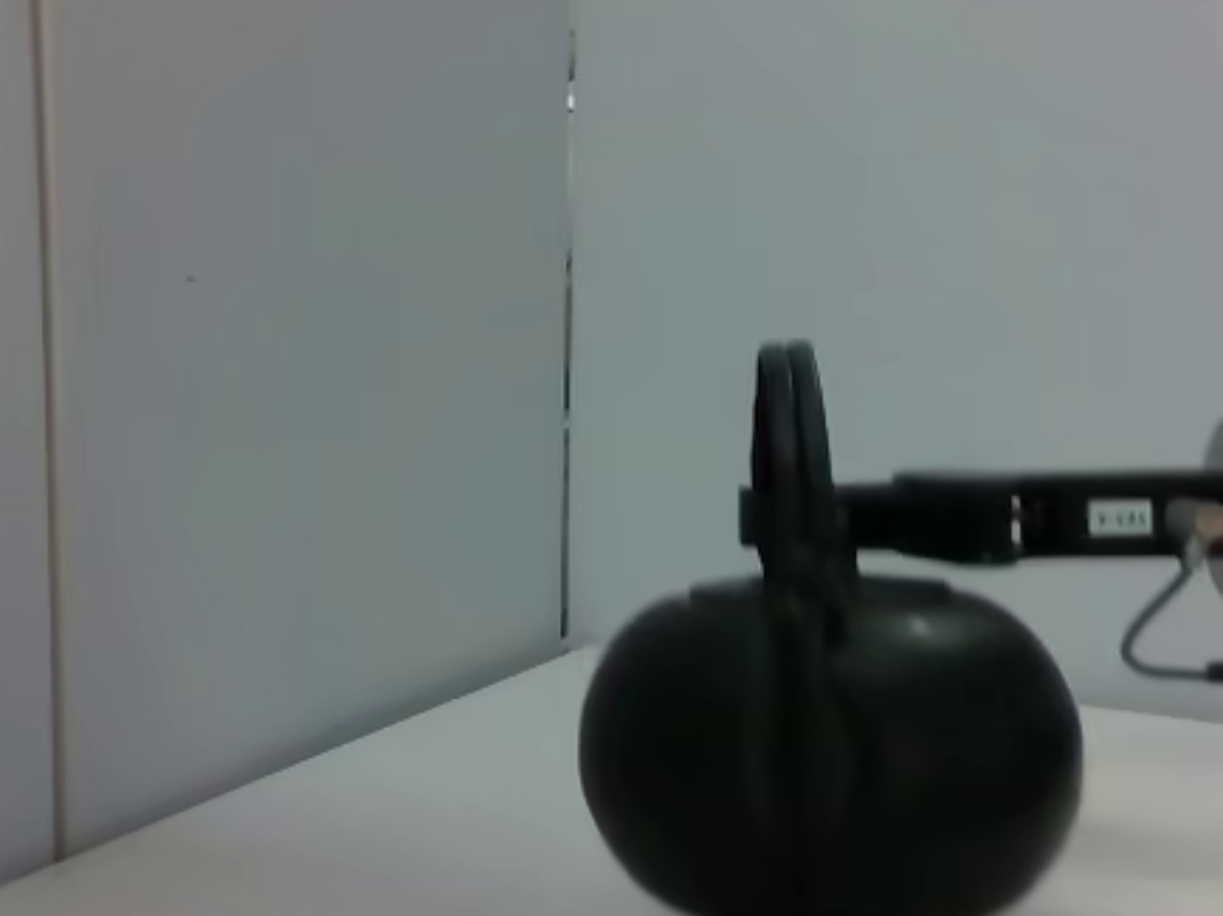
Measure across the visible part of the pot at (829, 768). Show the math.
True size ~ 10.3 cm
Edges: (609, 845), (941, 584)
Apparent size = sqrt((941 - 609)**2 + (845 - 584)**2) = 422 px
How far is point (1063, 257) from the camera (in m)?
0.823
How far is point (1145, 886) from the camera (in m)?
0.590
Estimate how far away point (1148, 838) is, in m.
0.640
